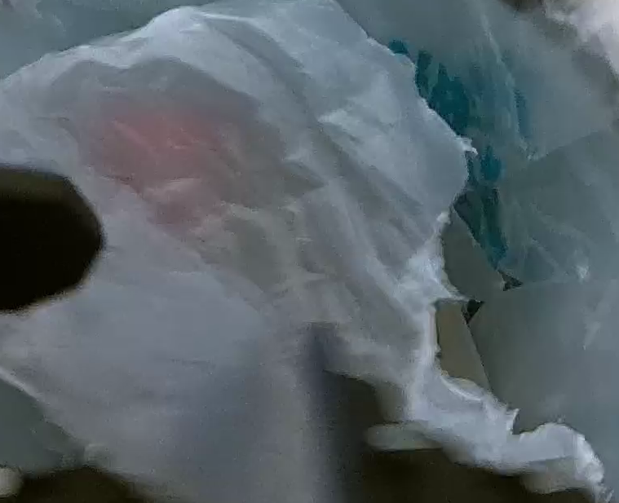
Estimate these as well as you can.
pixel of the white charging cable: No white charging cable visible.
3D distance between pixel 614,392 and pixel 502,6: 87 mm.
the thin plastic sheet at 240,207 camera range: 91 mm.
